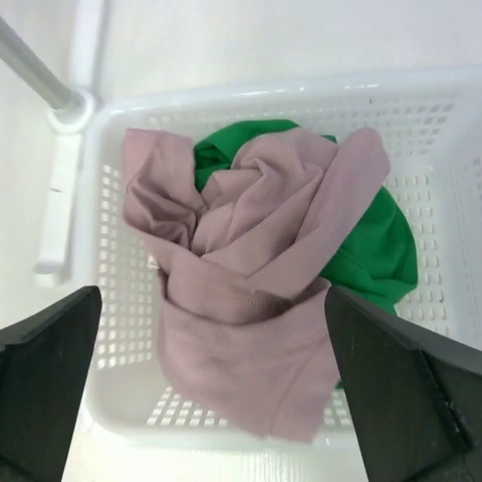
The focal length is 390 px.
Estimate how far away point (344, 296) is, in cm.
13.2
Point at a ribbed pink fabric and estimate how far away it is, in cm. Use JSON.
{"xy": [240, 248], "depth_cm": 27.6}
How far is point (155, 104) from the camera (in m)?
0.314
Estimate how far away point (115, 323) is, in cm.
31.4
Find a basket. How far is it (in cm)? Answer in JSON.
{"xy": [455, 126], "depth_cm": 32.2}
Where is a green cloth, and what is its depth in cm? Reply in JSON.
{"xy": [375, 263], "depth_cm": 30.5}
